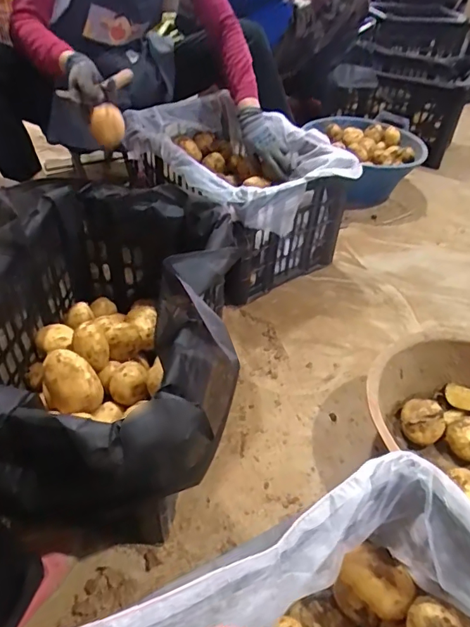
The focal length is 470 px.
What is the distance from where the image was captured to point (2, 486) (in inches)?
21.88

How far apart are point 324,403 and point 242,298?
308mm

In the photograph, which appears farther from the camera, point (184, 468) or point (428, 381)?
point (428, 381)

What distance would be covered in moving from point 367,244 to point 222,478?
818mm

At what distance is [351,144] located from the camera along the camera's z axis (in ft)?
4.873

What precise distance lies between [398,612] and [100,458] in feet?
1.203

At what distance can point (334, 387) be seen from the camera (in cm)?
94.3

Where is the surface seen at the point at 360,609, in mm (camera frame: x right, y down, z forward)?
(152, 359, 574)

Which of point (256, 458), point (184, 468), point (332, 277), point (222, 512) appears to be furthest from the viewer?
point (332, 277)

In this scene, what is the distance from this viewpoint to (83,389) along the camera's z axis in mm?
717

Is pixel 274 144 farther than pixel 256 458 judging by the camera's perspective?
Yes

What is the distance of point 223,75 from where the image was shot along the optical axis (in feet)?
4.470

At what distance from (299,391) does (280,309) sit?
237 mm

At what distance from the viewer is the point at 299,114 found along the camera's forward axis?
6.545 ft

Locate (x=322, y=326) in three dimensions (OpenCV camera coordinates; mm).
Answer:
(198, 29, 1070)

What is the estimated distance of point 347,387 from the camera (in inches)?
37.09

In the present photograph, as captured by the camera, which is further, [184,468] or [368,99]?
[368,99]

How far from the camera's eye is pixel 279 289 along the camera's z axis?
115.6 centimetres

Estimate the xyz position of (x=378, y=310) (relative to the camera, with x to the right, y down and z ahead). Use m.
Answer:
(0.340, -0.007, 1.121)

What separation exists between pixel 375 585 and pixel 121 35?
4.393 ft

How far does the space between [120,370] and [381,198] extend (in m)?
1.079

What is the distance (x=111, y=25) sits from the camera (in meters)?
1.200

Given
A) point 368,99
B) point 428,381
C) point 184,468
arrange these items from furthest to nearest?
1. point 368,99
2. point 428,381
3. point 184,468
